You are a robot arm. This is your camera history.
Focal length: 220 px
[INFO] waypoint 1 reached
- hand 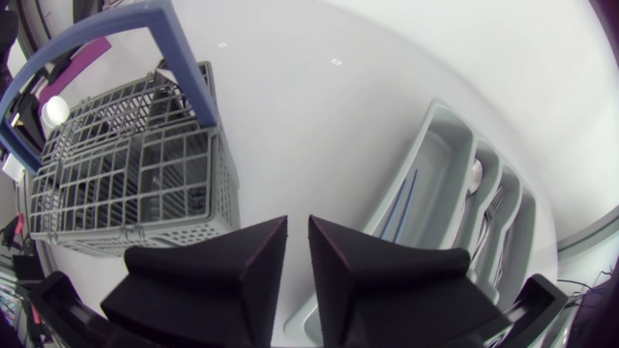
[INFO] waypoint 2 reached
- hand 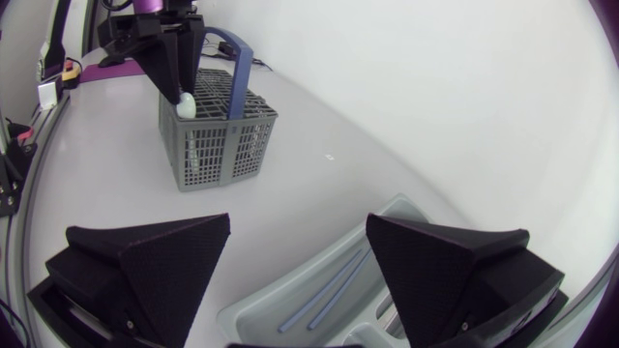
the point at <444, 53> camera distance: 476 mm
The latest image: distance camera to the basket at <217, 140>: 277 mm
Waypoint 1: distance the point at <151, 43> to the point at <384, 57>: 560 mm
